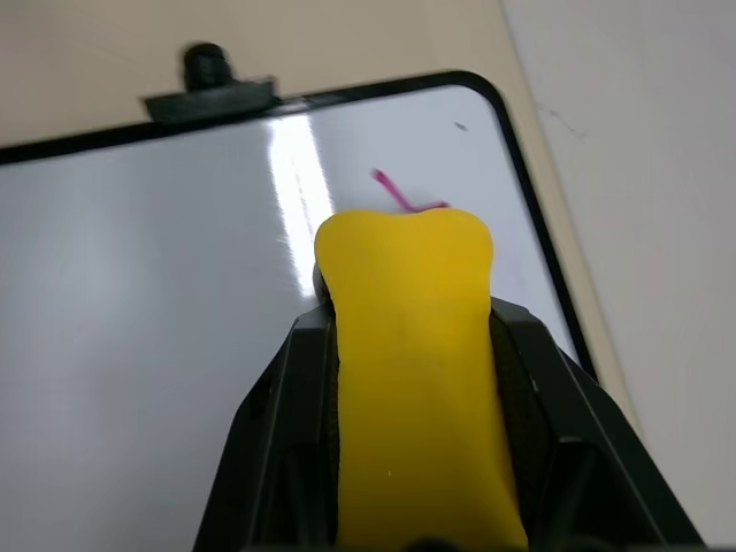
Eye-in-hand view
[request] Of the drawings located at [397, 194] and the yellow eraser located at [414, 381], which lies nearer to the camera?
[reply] The yellow eraser, I think.
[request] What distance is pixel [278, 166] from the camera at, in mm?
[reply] Depth: 120 mm.
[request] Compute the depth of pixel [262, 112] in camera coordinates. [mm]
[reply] 121 mm.
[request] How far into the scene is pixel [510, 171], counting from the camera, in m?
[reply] It's 0.133 m away.
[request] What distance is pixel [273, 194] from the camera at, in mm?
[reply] I'd say 118 mm.
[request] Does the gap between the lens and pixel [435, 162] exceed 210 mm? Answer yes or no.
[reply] no
